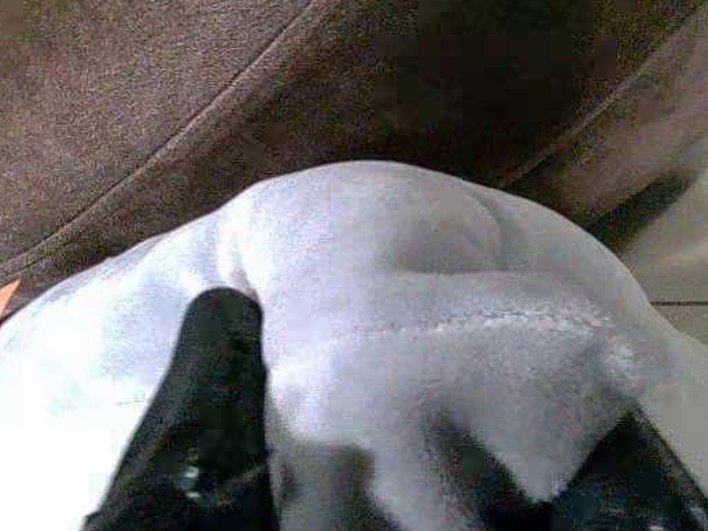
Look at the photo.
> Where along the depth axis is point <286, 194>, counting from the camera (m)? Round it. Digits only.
0.10
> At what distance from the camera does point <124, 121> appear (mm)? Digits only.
180
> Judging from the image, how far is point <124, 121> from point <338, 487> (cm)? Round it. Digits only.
16
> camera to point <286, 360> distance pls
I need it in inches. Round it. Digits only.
3
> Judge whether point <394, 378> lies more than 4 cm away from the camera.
Yes
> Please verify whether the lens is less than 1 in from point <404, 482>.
No
